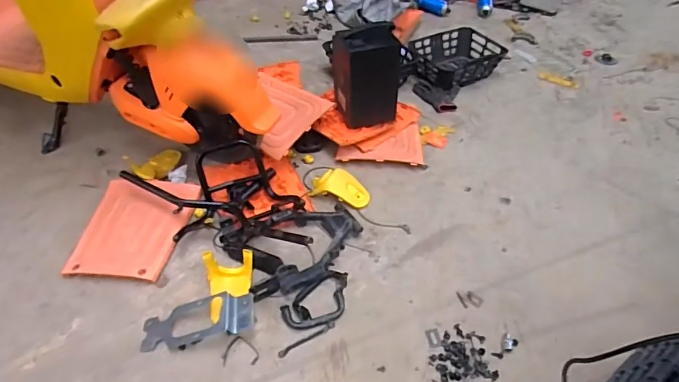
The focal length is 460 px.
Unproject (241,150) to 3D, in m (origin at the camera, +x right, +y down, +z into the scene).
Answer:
(-0.283, -0.116, 1.331)

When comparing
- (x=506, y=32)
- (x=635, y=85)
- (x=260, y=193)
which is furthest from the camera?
(x=506, y=32)

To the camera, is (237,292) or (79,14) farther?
(79,14)

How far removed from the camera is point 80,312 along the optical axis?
1.069m

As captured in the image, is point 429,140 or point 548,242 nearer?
point 548,242

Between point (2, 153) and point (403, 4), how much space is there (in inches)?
65.11

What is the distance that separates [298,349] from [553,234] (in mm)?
722

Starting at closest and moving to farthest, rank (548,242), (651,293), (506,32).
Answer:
(651,293) < (548,242) < (506,32)

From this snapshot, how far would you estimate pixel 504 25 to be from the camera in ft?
6.788

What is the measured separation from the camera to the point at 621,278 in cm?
107.5

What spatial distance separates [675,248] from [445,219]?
1.871ft

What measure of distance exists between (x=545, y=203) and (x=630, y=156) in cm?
39.3

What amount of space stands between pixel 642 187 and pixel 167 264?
1359mm

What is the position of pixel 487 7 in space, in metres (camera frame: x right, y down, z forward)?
(0.686, -0.852, 2.139)

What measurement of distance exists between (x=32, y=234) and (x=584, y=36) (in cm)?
217.8

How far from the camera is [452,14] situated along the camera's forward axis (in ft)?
7.085

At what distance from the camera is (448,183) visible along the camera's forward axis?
1.366 meters

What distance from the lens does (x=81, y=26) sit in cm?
128.0

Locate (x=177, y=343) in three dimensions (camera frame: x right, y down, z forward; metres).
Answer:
(-0.354, 0.333, 1.008)

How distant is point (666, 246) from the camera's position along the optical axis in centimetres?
116.1

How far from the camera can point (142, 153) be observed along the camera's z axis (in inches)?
59.08

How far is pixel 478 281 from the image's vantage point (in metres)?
1.121

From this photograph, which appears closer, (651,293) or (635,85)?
(651,293)
